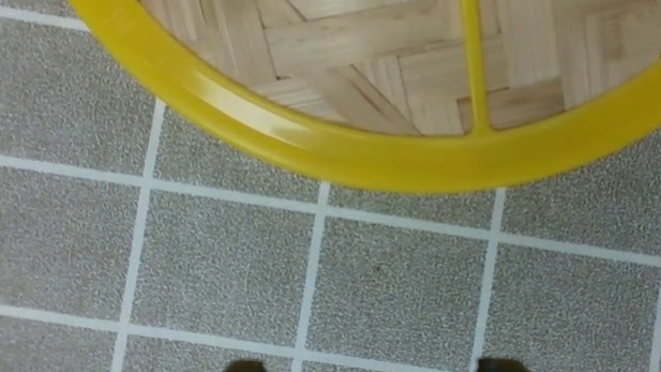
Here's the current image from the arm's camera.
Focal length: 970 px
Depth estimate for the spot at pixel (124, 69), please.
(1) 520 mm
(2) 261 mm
2
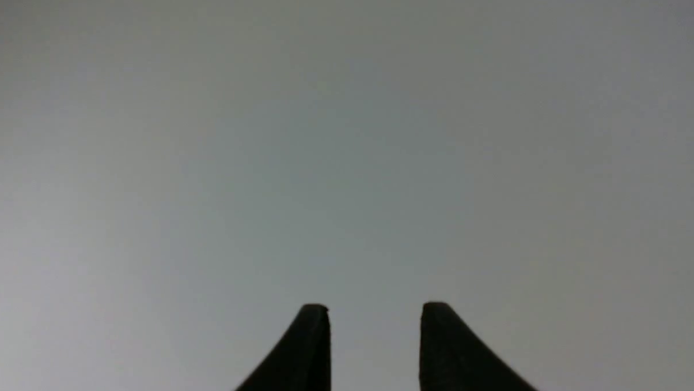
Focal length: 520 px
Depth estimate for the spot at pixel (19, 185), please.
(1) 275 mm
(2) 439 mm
2
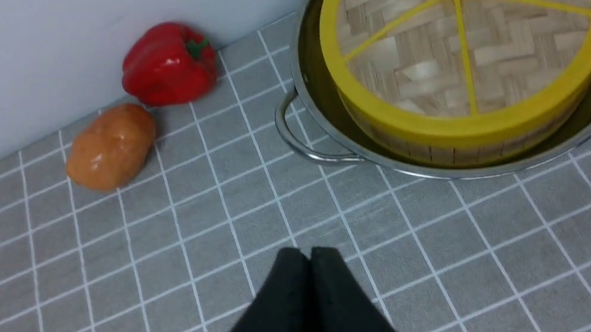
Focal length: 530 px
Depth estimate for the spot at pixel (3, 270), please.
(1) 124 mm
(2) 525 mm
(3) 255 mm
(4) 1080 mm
2
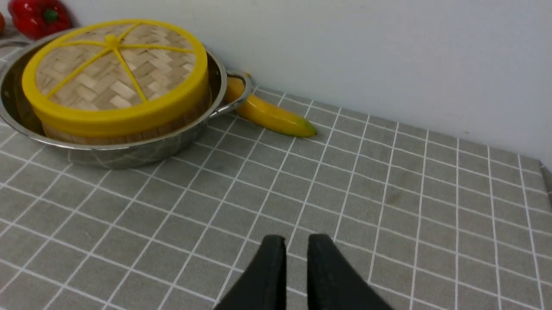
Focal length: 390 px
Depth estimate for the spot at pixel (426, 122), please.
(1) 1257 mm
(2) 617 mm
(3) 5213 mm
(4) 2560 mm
2
